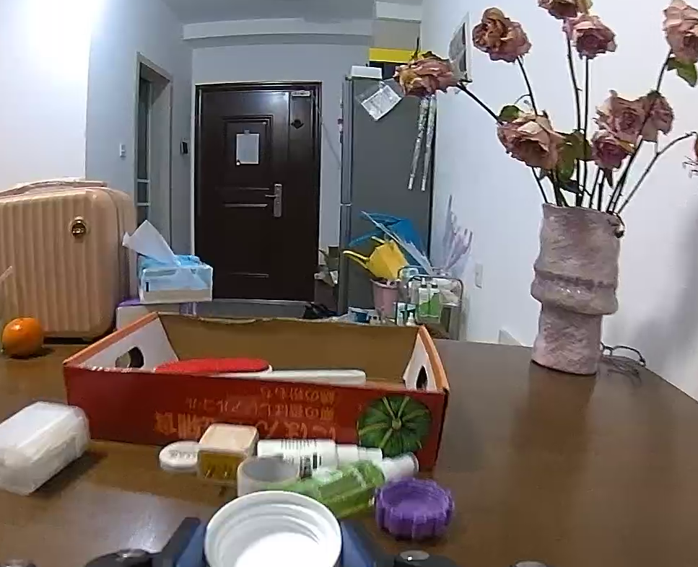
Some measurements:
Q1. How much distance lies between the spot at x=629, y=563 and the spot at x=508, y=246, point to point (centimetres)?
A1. Just about 154.6 centimetres.

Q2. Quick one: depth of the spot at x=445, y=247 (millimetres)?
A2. It's roughly 2753 millimetres from the lens.

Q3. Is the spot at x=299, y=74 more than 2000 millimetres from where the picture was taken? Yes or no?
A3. Yes.

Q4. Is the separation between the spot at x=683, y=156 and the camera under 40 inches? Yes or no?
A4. Yes.

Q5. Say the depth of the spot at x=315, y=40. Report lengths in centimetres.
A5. Its depth is about 458.9 centimetres.

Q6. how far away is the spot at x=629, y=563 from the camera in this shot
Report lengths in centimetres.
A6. 28.9 centimetres, roughly.

